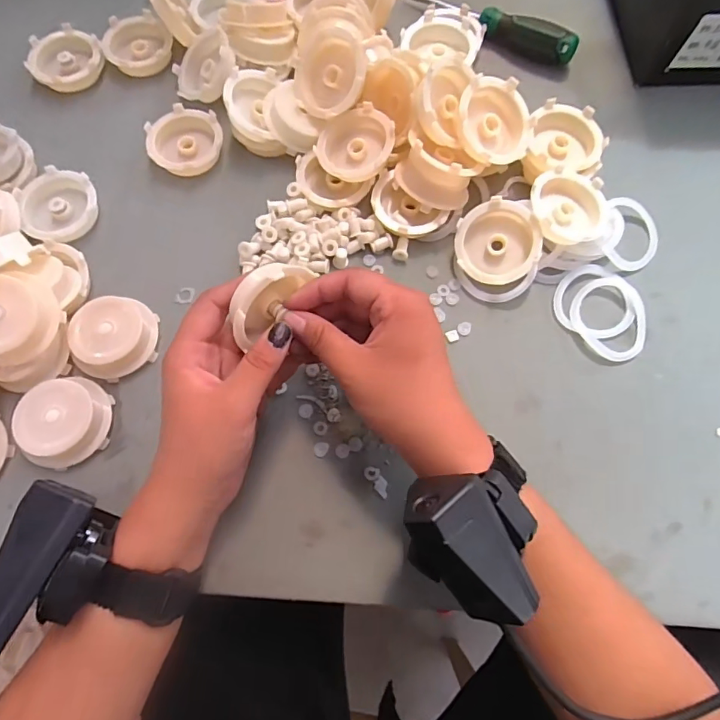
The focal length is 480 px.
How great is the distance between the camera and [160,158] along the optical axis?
1.229ft

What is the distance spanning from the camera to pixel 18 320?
0.944 ft

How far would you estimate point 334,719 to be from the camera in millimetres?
362

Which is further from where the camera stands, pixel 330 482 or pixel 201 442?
pixel 330 482

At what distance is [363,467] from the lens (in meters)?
0.310

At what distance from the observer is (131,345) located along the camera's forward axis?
0.317m

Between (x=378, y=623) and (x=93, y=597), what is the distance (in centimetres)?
72.5

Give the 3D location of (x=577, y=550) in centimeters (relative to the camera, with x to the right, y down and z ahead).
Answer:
(10.9, 9.6, 24.2)

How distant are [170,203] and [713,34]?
439mm

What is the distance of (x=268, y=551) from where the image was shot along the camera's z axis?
0.294m

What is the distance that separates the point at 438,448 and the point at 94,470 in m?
0.224

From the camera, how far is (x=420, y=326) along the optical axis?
24.4 centimetres

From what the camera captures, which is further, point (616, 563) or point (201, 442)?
point (616, 563)

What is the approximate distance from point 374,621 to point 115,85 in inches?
33.71

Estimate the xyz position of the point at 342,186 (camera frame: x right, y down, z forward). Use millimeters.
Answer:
(-14, -135, 375)

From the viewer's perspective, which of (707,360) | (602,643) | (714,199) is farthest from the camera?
(714,199)

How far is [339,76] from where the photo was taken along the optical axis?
354 millimetres

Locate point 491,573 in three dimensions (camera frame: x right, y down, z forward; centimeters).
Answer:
(5.5, 8.9, 20.1)

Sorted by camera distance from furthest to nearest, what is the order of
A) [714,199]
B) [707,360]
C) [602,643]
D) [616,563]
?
[714,199]
[707,360]
[616,563]
[602,643]

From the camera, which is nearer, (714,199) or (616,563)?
(616,563)

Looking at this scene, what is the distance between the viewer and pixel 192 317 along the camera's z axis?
0.857 ft

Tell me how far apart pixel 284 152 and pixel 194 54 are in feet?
0.398

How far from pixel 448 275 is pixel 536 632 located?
23.0 centimetres
